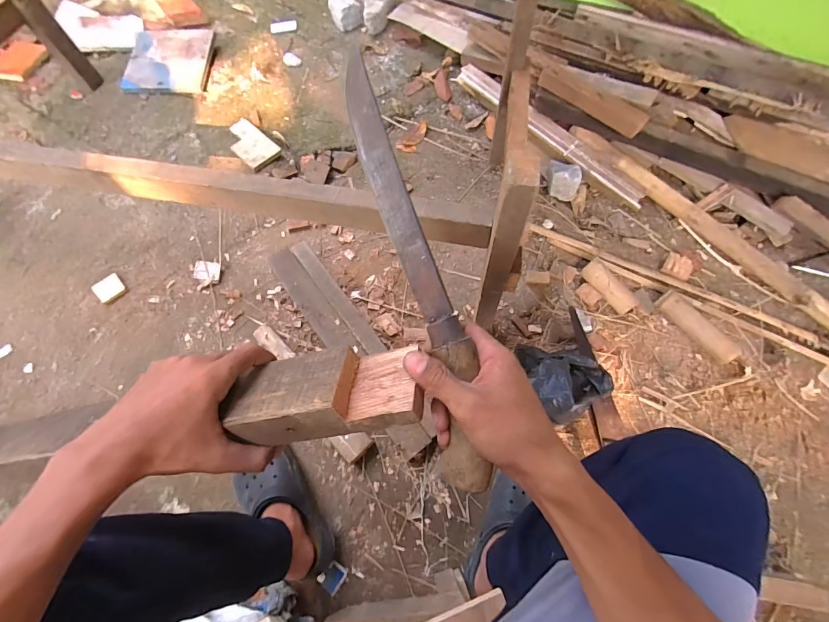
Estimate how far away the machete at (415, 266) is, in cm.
30.2
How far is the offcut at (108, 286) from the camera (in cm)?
90.7
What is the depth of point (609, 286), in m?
0.860
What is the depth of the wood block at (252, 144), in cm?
109.1
